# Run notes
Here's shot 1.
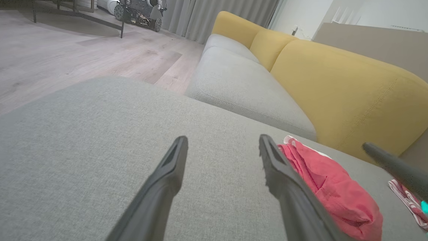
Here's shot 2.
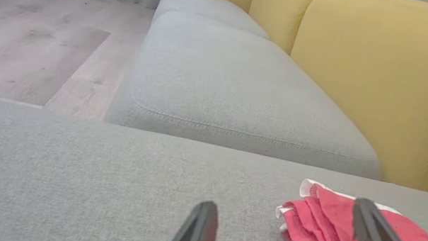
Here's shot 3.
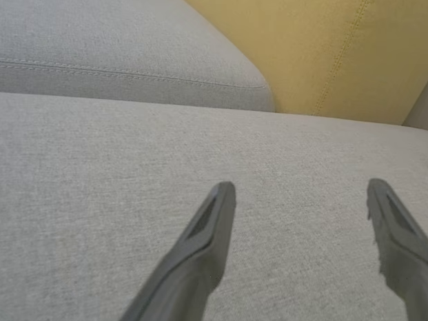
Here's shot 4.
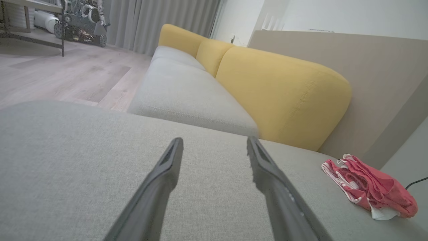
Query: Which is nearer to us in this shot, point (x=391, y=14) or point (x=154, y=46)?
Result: point (x=391, y=14)
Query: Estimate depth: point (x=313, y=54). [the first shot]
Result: 1067 mm
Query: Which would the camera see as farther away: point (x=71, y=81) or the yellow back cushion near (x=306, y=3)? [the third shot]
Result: the yellow back cushion near (x=306, y=3)
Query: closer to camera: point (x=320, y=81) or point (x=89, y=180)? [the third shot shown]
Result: point (x=89, y=180)
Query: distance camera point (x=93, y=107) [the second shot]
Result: 1354 mm
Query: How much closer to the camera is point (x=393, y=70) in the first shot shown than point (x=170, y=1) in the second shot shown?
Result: 1396 mm
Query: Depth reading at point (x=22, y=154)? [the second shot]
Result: 347 mm
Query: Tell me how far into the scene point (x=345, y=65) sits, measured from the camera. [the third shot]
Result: 549 mm
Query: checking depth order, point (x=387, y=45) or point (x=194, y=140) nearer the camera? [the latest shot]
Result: point (x=194, y=140)
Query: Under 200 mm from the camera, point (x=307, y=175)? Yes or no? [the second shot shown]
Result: no
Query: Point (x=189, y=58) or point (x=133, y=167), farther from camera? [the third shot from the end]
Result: point (x=189, y=58)
